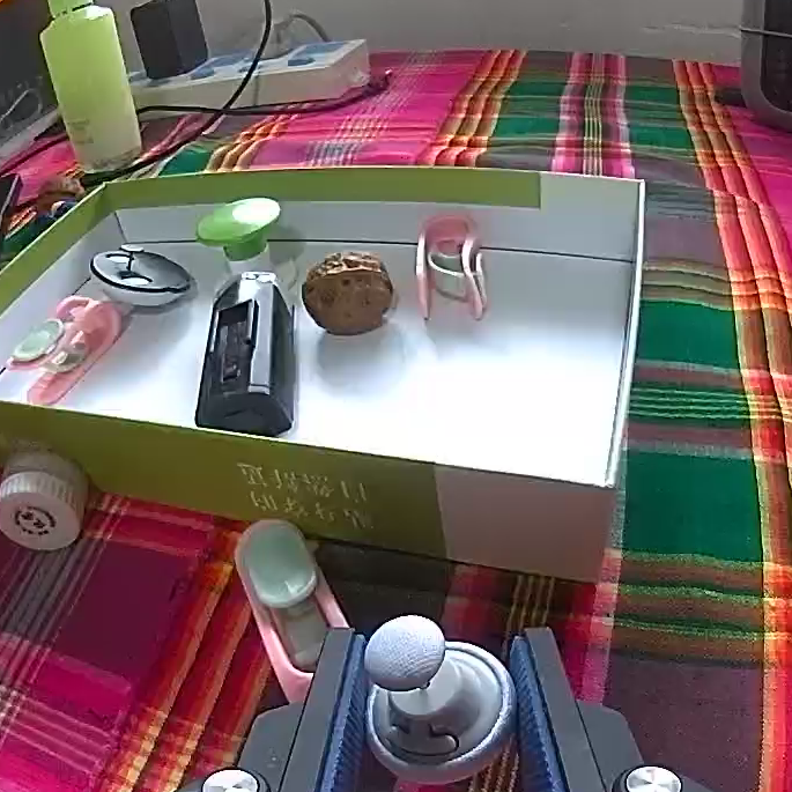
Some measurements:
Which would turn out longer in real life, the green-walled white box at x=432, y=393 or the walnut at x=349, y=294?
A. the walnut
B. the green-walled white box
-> B
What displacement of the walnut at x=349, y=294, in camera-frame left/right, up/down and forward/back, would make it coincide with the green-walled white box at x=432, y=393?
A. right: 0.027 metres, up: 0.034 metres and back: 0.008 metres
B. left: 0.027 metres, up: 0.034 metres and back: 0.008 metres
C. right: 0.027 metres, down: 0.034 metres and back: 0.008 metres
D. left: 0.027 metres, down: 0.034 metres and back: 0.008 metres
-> C
